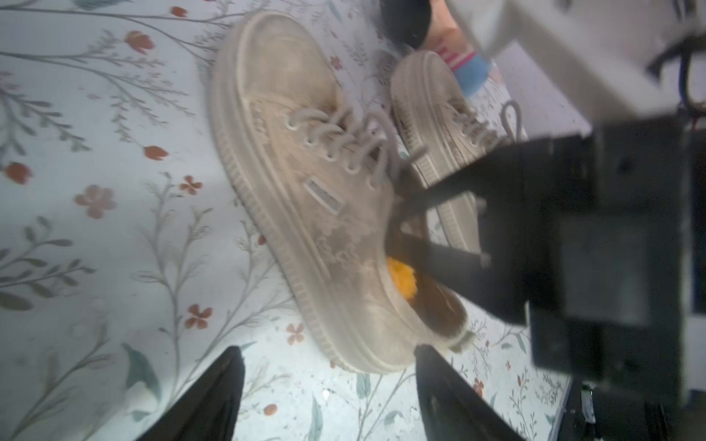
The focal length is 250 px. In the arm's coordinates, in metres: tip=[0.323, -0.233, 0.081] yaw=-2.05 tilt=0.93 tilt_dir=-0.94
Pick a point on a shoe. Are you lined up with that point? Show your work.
Shoe: at (305, 153)
Spot straight below the gripper: (277, 339)
Gap right in the picture: about -0.006 m, ignoring height (the point only appears right of the landing spot because of the viewpoint)
Gap up in the picture: about 0.097 m
Picture right, in the arm's axes = (cos(yaw), sin(yaw)) = (cos(-2.05), sin(-2.05)) = (-0.461, -0.887)
Picture up, in the arm's axes = (-sin(yaw), cos(yaw)) = (0.887, -0.461)
Move = gap right * picture right + gap up * picture up = -0.006 * (-0.461, -0.887) + 0.097 * (0.887, -0.461) = (0.089, -0.039) m
Goal = tip + move = (0.323, -0.233) + (0.089, -0.039) = (0.412, -0.272) m
Distance to move = sqrt(0.089^2 + (-0.039)^2) = 0.097 m
Lined up (within 0.02 m)? 0.097 >= 0.02, so no
